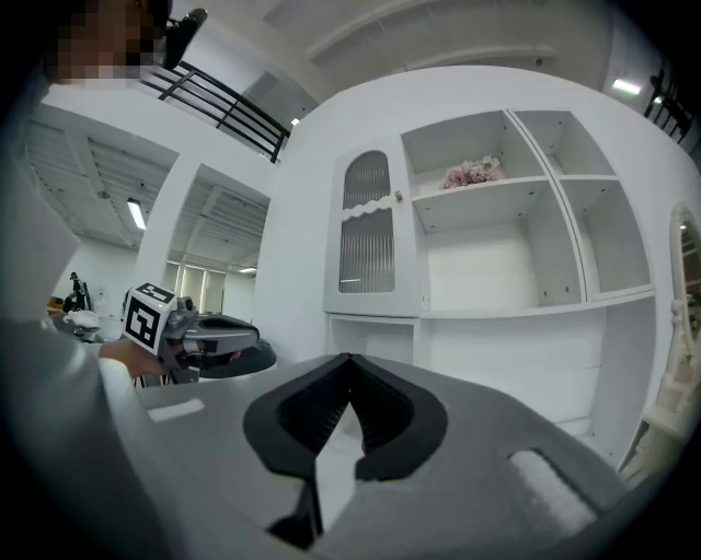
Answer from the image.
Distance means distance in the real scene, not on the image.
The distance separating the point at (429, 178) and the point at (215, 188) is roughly one thousand nine hundred forty-five millimetres.
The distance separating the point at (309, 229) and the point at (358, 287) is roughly seven hundred eight millimetres.
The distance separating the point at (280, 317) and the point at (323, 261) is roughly five hundred five millimetres.
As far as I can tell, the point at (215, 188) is one thousand three hundred one millimetres from the camera.
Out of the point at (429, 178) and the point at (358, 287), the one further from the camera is the point at (429, 178).
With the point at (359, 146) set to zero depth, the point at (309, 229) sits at four hundred sixty-three millimetres.
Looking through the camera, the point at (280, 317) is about one thousand forty-nine millimetres away.
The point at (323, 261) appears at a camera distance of eight hundred ninety millimetres.
